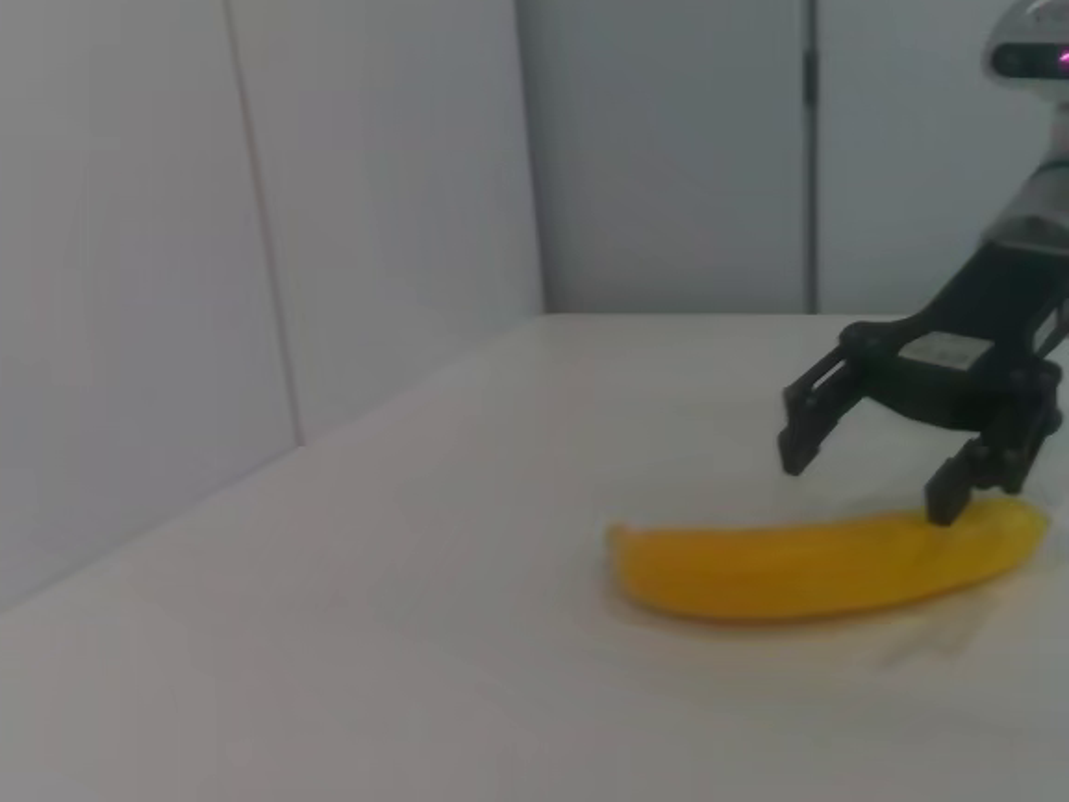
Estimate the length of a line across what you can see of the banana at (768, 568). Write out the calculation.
Actual span ≈ 17.7 cm
Edge pixels: (615, 580), (1036, 549)
Span in pixels = sqrt((1036 - 615)^2 + (580 - 549)^2) = 422 px
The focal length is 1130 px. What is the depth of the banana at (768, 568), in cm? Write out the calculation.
Depth = focal length * actual span / span in pixels = 1130 * 17.7 / 422 = 47.4 cm
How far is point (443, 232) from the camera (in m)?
0.901
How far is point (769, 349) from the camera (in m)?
0.832
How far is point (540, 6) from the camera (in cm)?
96.9
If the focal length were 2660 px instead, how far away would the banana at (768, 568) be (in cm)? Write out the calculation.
Depth = focal length * actual span / span in pixels = 2660 * 17.7 / 422 = 111.6 cm
